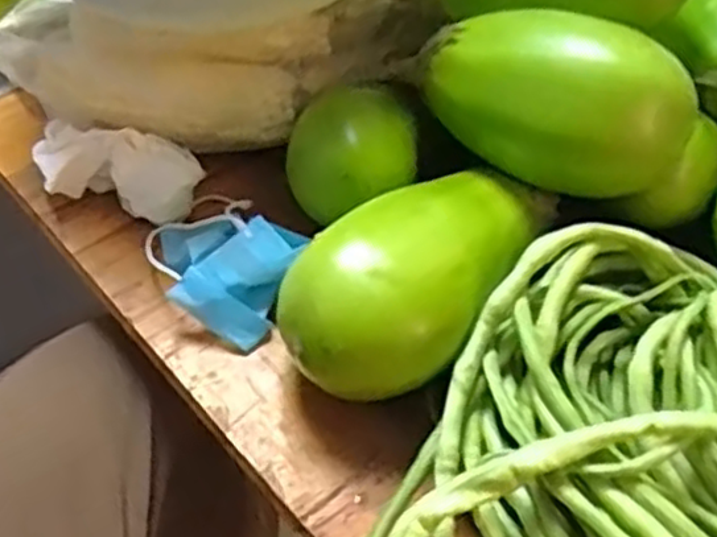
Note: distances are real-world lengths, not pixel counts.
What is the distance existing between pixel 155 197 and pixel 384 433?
0.20 m

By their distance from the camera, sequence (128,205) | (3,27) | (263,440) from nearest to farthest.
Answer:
(263,440) → (128,205) → (3,27)

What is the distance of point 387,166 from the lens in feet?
1.58

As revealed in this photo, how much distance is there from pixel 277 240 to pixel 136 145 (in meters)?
0.12

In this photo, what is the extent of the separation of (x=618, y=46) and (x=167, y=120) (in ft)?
0.93

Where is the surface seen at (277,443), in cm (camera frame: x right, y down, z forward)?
(-4.2, 9.0, 43.9)

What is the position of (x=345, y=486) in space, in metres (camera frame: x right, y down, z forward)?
(-0.007, 0.108, 0.430)

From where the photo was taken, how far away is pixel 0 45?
1.916ft

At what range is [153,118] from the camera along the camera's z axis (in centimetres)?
54.8

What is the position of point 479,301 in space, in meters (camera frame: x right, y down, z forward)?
(0.058, 0.016, 0.415)

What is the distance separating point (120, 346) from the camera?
523 millimetres

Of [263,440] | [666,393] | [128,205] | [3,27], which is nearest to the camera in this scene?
[666,393]

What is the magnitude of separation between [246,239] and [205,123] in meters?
0.11

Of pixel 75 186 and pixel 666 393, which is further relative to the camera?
pixel 75 186

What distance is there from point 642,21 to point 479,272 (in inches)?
7.41

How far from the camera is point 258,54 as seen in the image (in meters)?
0.54

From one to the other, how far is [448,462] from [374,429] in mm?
63

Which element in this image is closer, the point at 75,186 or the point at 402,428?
the point at 402,428

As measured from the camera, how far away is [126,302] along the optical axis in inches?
18.98

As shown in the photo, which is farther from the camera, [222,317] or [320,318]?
[222,317]

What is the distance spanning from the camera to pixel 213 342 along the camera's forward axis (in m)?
0.47

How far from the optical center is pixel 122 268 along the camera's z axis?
0.50m

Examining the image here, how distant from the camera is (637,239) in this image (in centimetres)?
43.6
